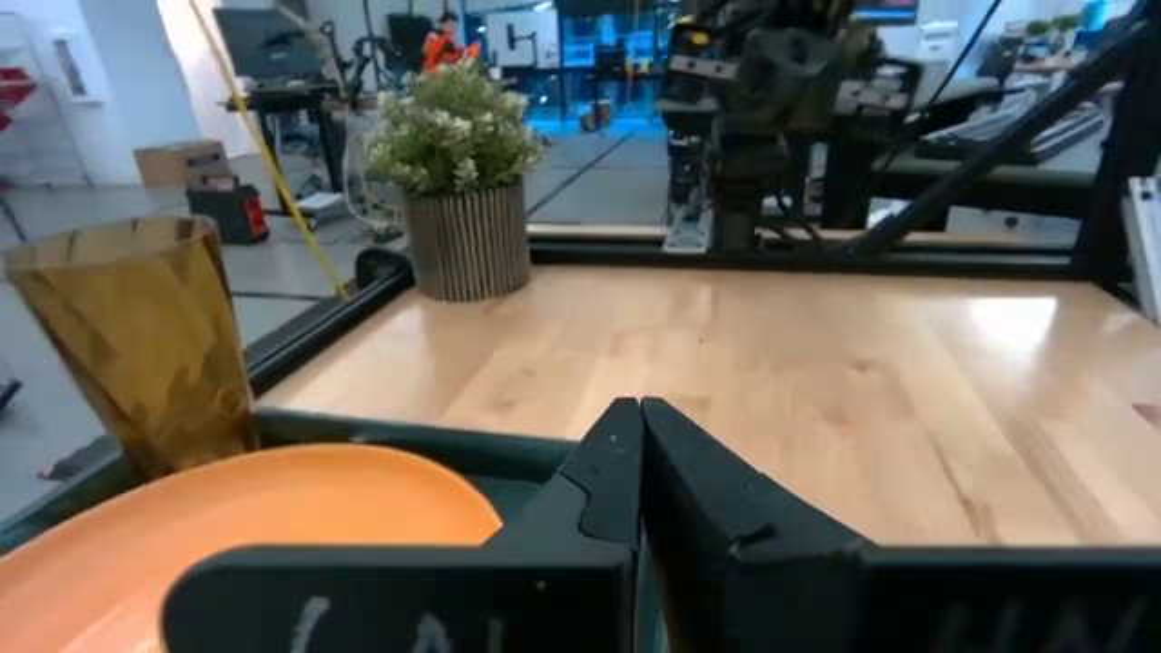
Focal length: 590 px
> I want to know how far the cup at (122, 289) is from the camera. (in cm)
27.6 cm
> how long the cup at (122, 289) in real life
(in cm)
14.4 cm
